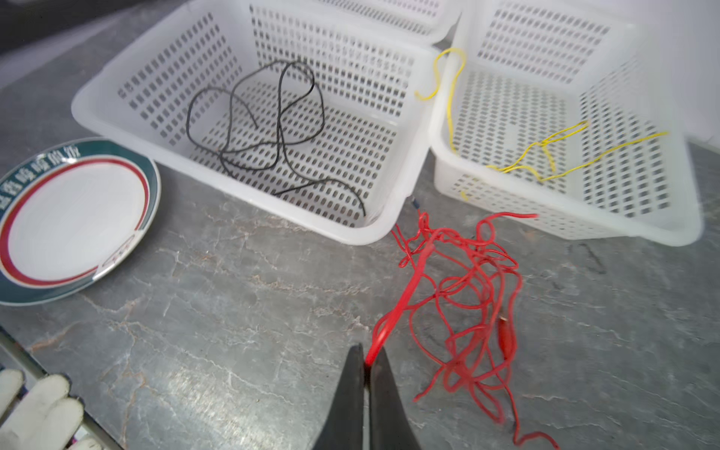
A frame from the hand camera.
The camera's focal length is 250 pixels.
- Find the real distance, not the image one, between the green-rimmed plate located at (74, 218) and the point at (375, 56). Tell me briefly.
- That's roughly 0.422 m.
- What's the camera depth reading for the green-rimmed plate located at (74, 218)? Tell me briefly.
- I'd estimate 0.308 m.
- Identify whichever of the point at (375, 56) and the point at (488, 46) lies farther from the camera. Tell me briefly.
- The point at (488, 46) sits farther back.
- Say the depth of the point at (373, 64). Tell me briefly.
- Roughly 0.348 m from the viewpoint.
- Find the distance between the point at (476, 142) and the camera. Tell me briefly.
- Its depth is about 0.380 m.
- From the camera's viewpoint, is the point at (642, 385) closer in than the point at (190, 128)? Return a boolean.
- true
